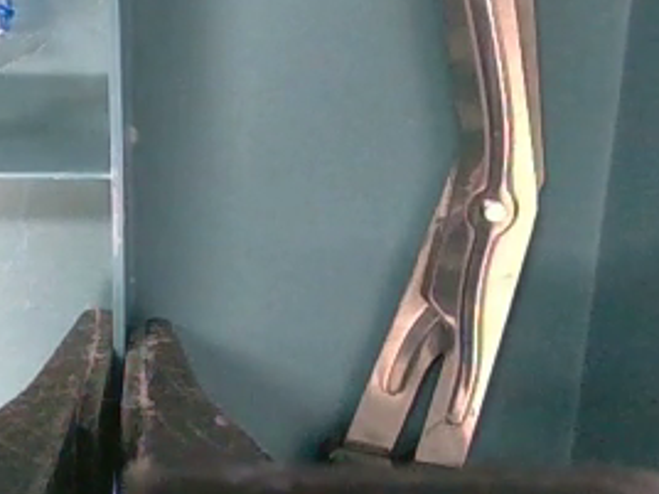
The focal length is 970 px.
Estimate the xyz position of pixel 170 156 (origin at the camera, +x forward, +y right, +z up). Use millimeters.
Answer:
(147, -24, 14)

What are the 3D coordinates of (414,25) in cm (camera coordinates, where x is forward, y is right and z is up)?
(14.8, 1.2, 3.3)

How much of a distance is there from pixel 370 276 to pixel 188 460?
0.263 feet

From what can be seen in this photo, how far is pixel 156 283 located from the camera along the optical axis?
152 millimetres

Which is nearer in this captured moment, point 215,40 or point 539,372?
point 215,40

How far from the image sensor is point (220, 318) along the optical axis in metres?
0.160

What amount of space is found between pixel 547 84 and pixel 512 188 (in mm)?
17

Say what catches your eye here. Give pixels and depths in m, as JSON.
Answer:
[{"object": "divided tray", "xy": [308, 6], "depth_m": 0.144}]

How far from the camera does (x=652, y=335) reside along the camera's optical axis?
15.4cm

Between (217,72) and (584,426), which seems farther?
(584,426)

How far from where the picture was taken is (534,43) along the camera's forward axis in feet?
0.474

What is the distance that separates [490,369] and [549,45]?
0.170ft

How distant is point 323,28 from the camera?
0.146 meters

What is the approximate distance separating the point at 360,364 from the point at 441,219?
0.029m

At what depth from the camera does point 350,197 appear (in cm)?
15.6

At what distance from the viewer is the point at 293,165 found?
6.00 inches

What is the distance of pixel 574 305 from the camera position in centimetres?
17.1
